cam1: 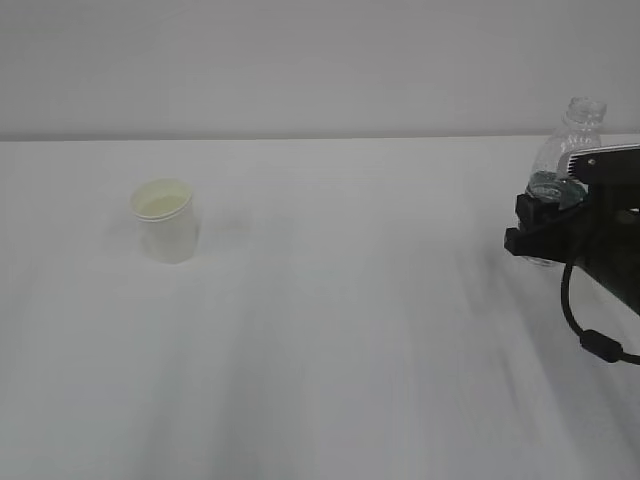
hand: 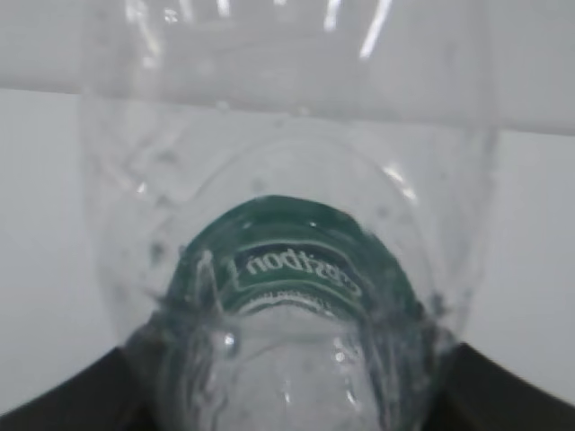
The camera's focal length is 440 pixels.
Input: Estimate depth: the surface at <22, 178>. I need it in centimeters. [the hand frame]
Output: about 29.0 cm
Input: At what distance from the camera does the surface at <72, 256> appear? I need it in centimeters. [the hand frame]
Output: about 23.7 cm
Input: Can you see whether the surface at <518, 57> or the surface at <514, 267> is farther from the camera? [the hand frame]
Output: the surface at <518, 57>
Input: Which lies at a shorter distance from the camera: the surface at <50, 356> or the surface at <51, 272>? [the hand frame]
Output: the surface at <50, 356>
